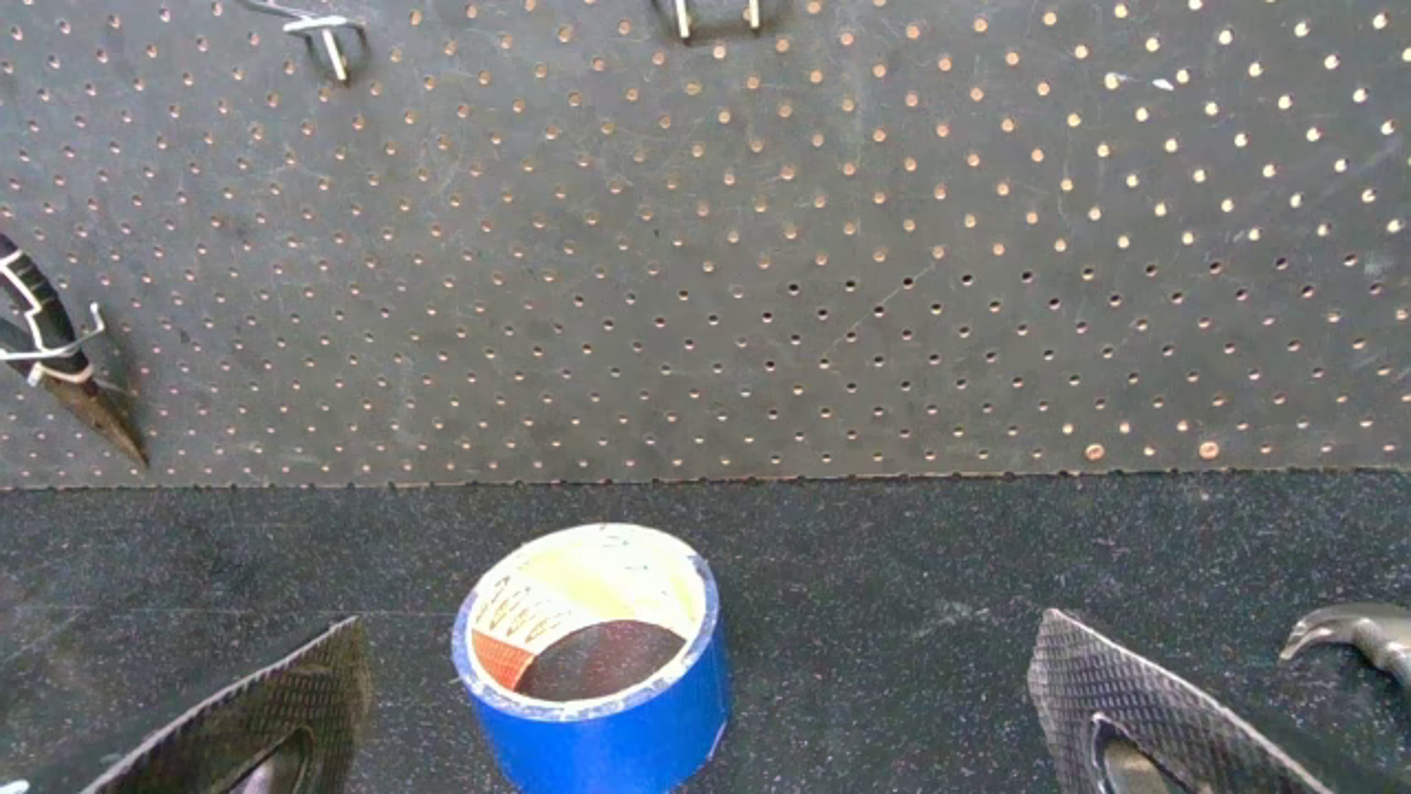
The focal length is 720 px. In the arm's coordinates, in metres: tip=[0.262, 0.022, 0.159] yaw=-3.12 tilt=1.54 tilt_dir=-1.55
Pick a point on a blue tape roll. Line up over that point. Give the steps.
Blue tape roll: at (589, 649)
Where the gripper would land: below the image
Gap right in the image ≈ -0.063 m
Gap up in the image ≈ 0.132 m
Image right, in the arm's axes = (cos(yaw), sin(yaw)) = (cos(-3.12), sin(-3.12)) = (-1.000, -0.022)
Image up, in the arm's axes = (-sin(yaw), cos(yaw)) = (0.022, -1.000)
Move = gap right × image right + gap up × image up = -0.063 × (-1.000, -0.022) + 0.132 × (0.022, -1.000) = (0.066, -0.131) m
Goal = tip + move = (0.262, 0.022) + (0.066, -0.131) = (0.328, -0.109) m
Distance to move = √(0.066² + (-0.131)²) = 0.147 m
Lined up to begin with (within 0.02 m)? 0.147 ≥ 0.02, so no
